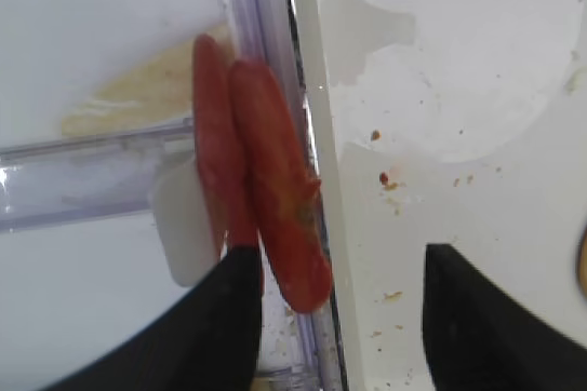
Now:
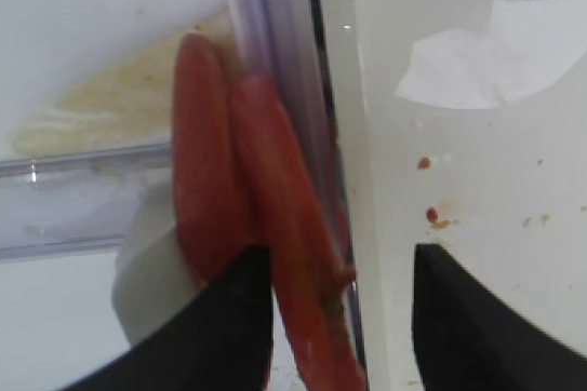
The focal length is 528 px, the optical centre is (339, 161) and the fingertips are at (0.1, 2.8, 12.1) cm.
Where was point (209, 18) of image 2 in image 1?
[213, 28]
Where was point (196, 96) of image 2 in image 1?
[209, 71]
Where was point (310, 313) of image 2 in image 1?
[288, 230]
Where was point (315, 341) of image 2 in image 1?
[292, 252]
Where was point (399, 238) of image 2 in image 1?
[359, 197]
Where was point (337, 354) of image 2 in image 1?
[312, 251]
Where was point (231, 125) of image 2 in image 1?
[231, 97]
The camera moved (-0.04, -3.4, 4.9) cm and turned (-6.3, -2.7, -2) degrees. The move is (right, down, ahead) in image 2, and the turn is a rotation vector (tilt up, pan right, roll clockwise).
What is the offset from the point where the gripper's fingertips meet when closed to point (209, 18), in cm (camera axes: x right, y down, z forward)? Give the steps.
In image 1: (213, 28)
Lens distortion: small
Without the rotation = (213, 28) rotated by (6.3, 2.7, 2) degrees = (241, -38)
Disparity in y = -38 − 18 = -56 px
Pixels from centre = -38 − 161 = -199 px
Depth = (focal length × move down − pixels from centre × move ahead) ÷ disparity = (528 × (-3.4) − (-199) × 4.9) ÷ (-56) = (-1795.2 − (-975.1)) ÷ (-56) = -820.1 ÷ (-56) = 14.6 cm
Right of the camera = (x − centre x) × depth ÷ focal length = (209 − 339) × 14.6 ÷ 528 = -3.6 cm
Down from the camera = (y − centre y) × depth ÷ focal length = (18 − 161) × 14.6 ÷ 528 = -4.0 cm
Offset = (right, down, depth) − fingertips = (-3.6, -4.0, 14.6) − (0.1, 2.8, 12.1) = (-3.7, -6.8, 2.5) cm
If I closed now, would that point be between the fingertips? no
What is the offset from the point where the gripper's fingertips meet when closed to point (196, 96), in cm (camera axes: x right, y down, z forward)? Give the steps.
In image 1: (209, 71)
Lens distortion: small
Without the rotation = (209, 71) rotated by (6.3, 2.7, 2) degrees = (236, 7)
Disparity in y = 7 − 96 = -89 px
Pixels from centre = 7 − 161 = -154 px
Depth = (focal length × move down − pixels from centre × move ahead) ÷ disparity = (528 × (-3.4) − (-154) × 4.9) ÷ (-89) = (-1795.2 − (-754.6)) ÷ (-89) = -1040.6 ÷ (-89) = 11.7 cm
Right of the camera = (x − centre x) × depth ÷ focal length = (196 − 339) × 11.7 ÷ 528 = -3.2 cm
Down from the camera = (y − centre y) × depth ÷ focal length = (96 − 161) × 11.7 ÷ 528 = -1.4 cm
Offset = (right, down, depth) − fingertips = (-3.2, -1.4, 11.7) − (0.1, 2.8, 12.1) = (-3.3, -4.2, -0.4) cm
If I closed now, would that point be between the fingertips? no
